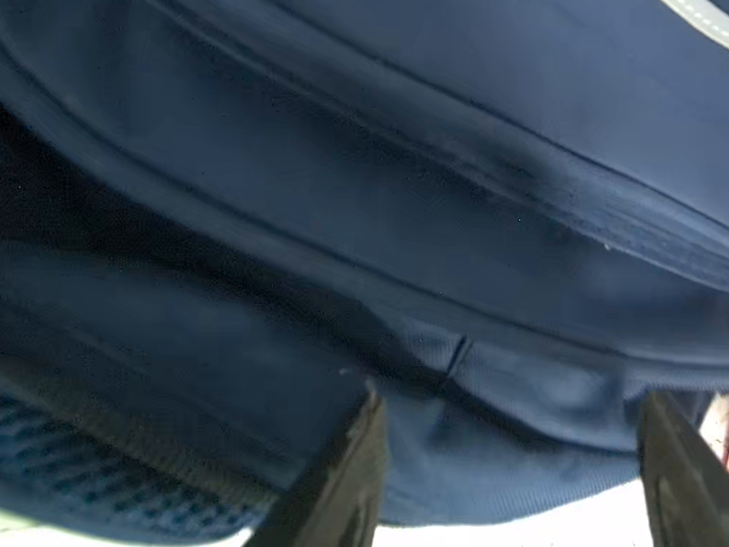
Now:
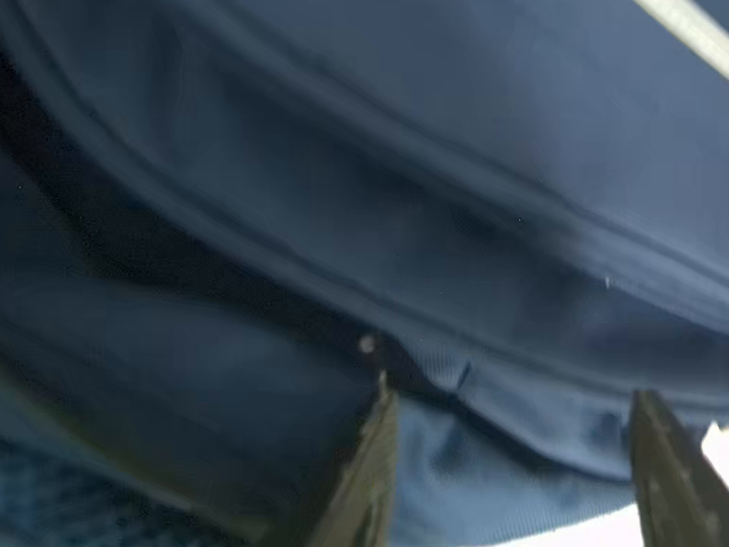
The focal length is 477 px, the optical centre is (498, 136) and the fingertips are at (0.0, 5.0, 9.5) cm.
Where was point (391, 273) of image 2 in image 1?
[376, 243]
